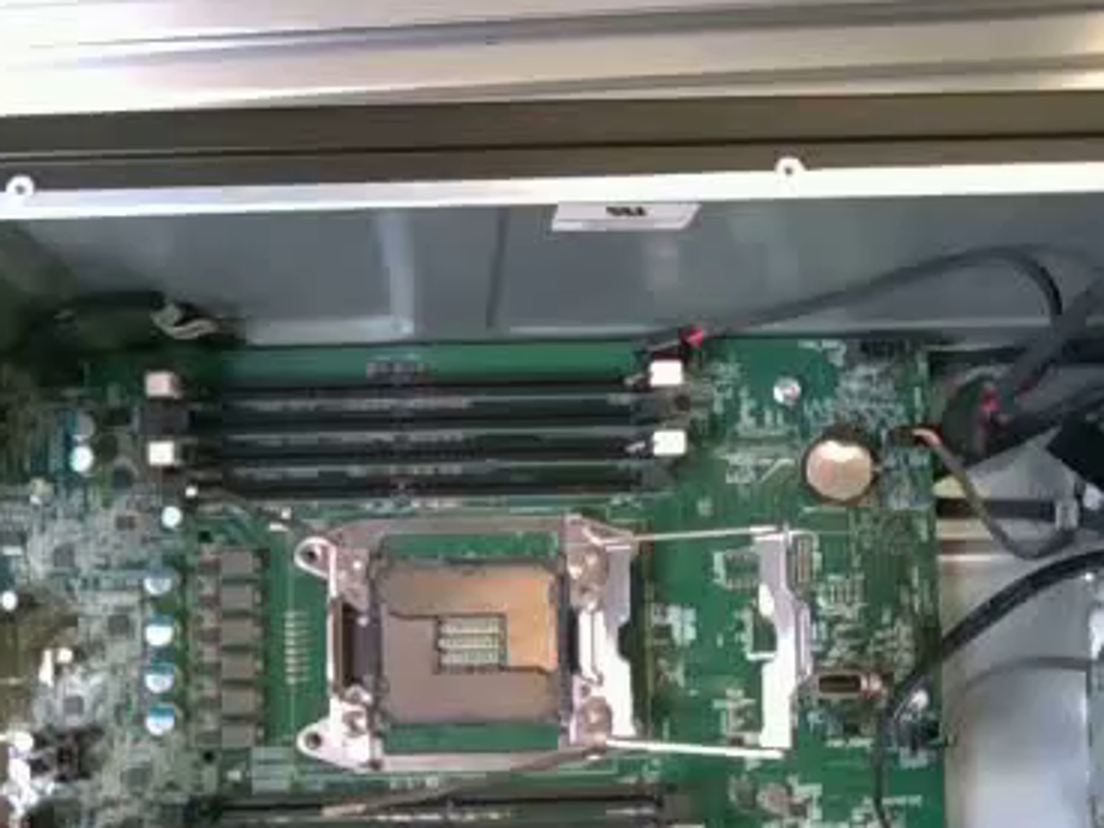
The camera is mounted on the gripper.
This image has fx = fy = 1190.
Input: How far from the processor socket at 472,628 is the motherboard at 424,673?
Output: 2.0 cm
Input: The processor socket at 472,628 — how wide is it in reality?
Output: 8.7 cm
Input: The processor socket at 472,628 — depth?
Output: 35.7 cm
